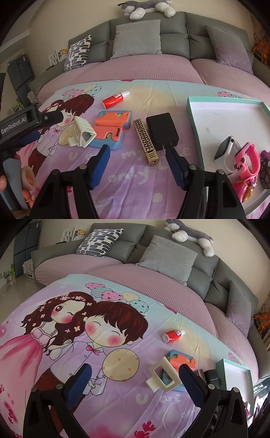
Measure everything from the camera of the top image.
how wide the gold-and-black patterned rectangular lighter near <145, 141> is?
Answer:
Approximately 1.5 cm.
